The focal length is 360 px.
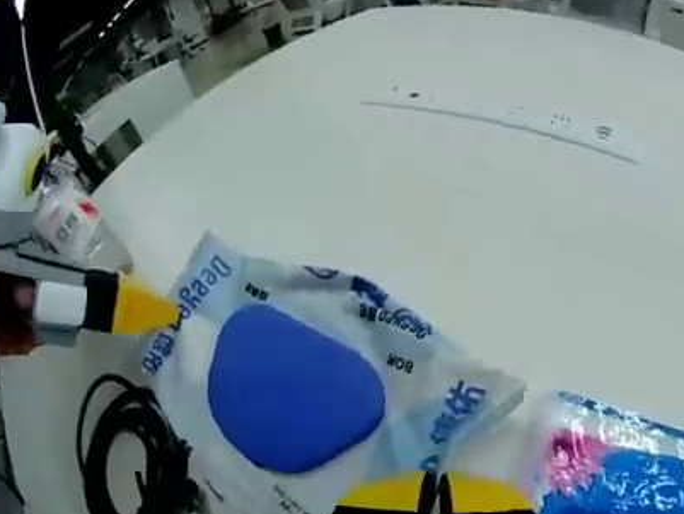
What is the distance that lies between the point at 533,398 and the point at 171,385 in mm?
205

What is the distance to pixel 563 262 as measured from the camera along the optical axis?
17.9 cm

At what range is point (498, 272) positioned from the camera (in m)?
0.189

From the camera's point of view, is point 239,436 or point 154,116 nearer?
point 239,436

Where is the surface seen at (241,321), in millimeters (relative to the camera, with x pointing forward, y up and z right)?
(208, -36, -61)

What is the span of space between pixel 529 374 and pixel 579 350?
1.18 inches

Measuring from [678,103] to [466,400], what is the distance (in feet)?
1.516

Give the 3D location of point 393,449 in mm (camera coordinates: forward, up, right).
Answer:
(135, -81, 19)

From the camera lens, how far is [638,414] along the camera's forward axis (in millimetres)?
112

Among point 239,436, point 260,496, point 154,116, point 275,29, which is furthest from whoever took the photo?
point 275,29

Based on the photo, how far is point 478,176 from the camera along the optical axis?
0.247 metres

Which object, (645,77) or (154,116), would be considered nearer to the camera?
(645,77)

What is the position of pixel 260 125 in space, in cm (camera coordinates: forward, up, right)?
(42.9, 16.6, -11.0)

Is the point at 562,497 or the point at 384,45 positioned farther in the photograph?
the point at 384,45

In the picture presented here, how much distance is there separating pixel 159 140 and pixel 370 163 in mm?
477

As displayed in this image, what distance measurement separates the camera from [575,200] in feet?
0.681

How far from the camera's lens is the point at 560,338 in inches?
5.95

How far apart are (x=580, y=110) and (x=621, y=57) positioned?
0.278m

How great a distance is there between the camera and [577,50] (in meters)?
0.407

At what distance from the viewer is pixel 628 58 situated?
374mm

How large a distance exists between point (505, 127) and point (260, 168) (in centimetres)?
23.4

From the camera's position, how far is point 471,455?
132mm

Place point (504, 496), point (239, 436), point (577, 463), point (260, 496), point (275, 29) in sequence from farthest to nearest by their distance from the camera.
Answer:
point (275, 29) → point (239, 436) → point (260, 496) → point (577, 463) → point (504, 496)
